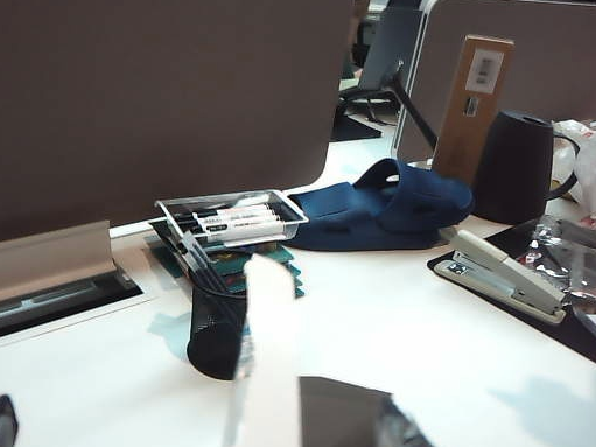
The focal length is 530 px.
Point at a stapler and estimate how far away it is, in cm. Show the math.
Location: (481, 266)
Endpoints: (491, 298), (510, 257)
Apparent size = √((510 − 491)² + (298 − 257)²) = 45 px
Physical size ≈ 5.9 cm
Depth = focal length × physical size / apparent size = 530 × 5.9 / 45 = 69.5 cm
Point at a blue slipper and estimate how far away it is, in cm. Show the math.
Location: (397, 207)
Endpoints: (376, 163), (379, 249)
Apparent size = √((379 − 376)² + (249 − 163)²) = 86 px
Physical size ≈ 13.5 cm
Depth = focal length × physical size / apparent size = 530 × 13.5 / 86 = 83.2 cm
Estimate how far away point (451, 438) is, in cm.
48.3
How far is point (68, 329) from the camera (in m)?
0.57
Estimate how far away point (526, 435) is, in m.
0.49
